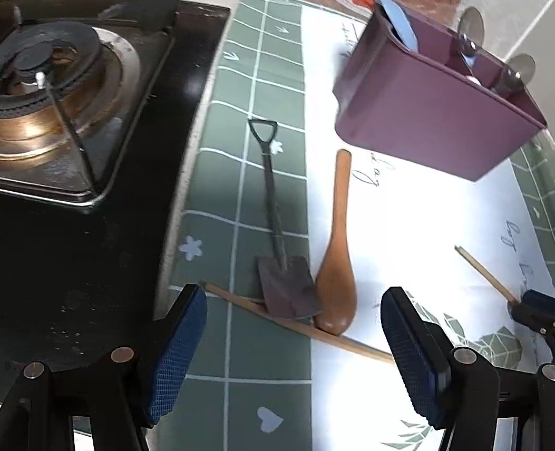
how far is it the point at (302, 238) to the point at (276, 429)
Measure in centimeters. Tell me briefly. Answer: About 12.2cm apart.
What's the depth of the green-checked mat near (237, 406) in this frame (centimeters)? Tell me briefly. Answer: 15.5cm or so.
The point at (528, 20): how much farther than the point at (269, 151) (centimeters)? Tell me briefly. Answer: 10.0cm more distance.
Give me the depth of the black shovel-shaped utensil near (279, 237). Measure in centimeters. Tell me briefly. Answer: Estimated at 20.9cm.
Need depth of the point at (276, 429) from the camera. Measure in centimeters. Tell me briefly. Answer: I'd say 15.5cm.
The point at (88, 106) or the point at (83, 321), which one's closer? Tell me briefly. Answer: The point at (83, 321), by the look of it.
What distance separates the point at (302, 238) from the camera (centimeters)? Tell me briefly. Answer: The camera is 21.4cm from the point at (302, 238).
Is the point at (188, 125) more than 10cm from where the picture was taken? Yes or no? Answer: Yes
